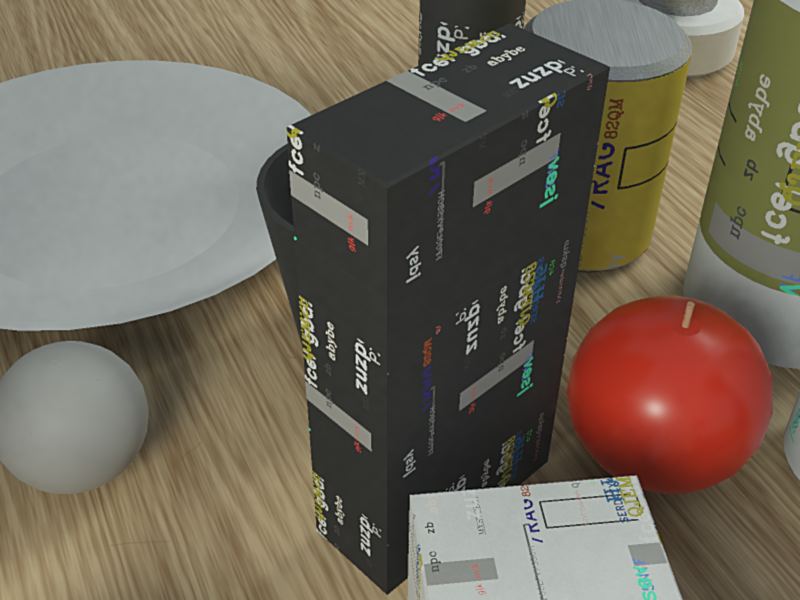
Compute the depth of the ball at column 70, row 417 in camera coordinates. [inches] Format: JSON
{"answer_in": 14}
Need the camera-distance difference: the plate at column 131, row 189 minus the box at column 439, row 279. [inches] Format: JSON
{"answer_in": 10}
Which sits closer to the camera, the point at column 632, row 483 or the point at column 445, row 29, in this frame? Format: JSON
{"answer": "point at column 632, row 483"}
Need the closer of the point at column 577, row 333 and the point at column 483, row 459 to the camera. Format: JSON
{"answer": "point at column 483, row 459"}
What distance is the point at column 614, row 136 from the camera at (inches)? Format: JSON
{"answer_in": 17}
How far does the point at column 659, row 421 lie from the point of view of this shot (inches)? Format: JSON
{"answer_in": 14}
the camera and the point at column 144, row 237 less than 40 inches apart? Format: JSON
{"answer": true}
